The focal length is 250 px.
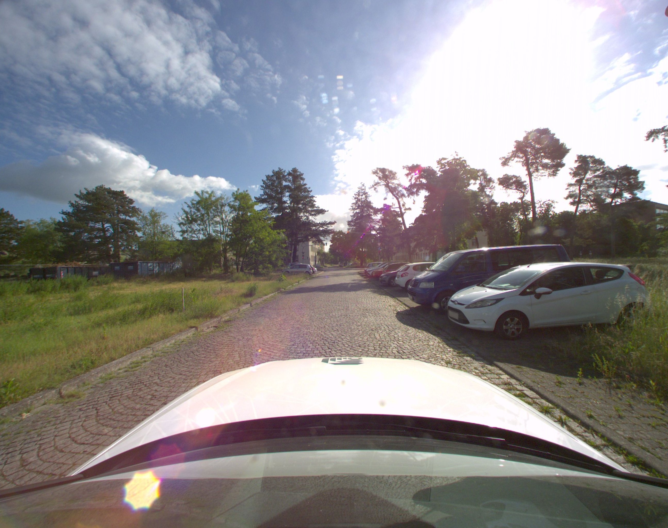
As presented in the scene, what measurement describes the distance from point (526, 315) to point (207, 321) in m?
7.60

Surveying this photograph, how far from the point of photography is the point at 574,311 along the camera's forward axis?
5.07 metres

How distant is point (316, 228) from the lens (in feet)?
168

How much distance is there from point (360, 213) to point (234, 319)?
68.1m

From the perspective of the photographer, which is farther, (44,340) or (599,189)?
(599,189)

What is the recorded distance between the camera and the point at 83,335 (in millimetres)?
5202

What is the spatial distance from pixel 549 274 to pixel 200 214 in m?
30.4

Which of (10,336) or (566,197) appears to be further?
(566,197)

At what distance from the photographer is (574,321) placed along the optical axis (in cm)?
510

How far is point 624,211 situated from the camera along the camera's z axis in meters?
43.4

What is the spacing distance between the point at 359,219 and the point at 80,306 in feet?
225

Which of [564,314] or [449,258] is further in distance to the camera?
[449,258]

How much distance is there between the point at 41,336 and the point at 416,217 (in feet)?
109

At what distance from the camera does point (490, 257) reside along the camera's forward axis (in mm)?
7763

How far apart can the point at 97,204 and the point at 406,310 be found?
234ft

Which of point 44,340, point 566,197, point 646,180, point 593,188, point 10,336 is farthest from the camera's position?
point 566,197

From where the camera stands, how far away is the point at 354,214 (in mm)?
72843

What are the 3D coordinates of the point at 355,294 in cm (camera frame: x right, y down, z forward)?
(80, 149, 1184)

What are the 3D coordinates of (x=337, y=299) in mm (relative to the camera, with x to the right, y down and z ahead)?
(-43, 1510, 10423)

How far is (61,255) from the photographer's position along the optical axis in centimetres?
4561

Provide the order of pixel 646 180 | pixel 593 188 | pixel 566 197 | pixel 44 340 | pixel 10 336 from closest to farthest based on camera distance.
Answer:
pixel 44 340 < pixel 10 336 < pixel 646 180 < pixel 593 188 < pixel 566 197

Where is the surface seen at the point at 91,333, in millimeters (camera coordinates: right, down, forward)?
(-5325, 1507, 5375)

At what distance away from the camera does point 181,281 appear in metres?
21.5
